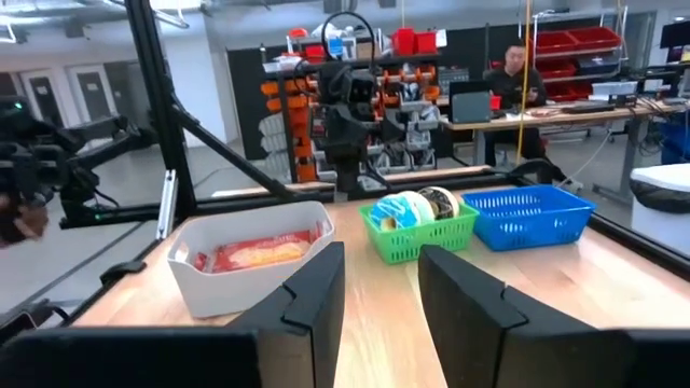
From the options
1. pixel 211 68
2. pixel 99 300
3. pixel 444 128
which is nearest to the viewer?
pixel 99 300

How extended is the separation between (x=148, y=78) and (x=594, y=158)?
13.122 ft

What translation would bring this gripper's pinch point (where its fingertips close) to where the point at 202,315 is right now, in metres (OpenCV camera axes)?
(-0.179, 0.119, 0.293)

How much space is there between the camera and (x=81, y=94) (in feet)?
13.772

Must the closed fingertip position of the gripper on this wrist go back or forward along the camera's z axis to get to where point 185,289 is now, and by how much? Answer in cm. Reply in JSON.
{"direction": "forward", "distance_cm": 27.7}

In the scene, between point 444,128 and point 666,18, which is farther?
point 666,18

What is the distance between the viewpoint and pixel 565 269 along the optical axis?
0.435m

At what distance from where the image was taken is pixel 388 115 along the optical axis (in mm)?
587

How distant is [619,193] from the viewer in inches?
106.94

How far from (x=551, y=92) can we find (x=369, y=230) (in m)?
4.277

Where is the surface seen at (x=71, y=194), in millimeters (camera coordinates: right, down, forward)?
(-595, -4, 745)

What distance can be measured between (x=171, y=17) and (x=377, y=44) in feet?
10.740

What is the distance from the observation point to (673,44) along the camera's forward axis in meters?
4.089

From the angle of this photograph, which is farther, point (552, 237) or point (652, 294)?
point (552, 237)

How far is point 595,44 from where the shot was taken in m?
4.149

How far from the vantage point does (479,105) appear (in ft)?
7.262

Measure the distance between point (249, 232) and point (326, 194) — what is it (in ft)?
0.930

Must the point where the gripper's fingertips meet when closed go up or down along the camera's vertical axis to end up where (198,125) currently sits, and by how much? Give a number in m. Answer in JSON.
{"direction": "up", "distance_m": 0.166}

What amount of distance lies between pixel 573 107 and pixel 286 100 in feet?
7.012

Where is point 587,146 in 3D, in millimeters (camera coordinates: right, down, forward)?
(2756, -578, 3967)

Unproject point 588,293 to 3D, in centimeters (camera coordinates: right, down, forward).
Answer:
(26.8, 10.8, 38.4)

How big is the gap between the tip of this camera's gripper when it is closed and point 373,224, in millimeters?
406

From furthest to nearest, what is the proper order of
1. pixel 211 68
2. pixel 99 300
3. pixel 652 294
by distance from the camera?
1. pixel 211 68
2. pixel 99 300
3. pixel 652 294

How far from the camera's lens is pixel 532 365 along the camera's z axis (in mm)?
51

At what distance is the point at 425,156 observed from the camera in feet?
7.759

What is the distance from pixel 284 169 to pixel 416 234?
2.997 m

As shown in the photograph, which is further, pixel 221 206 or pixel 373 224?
pixel 221 206
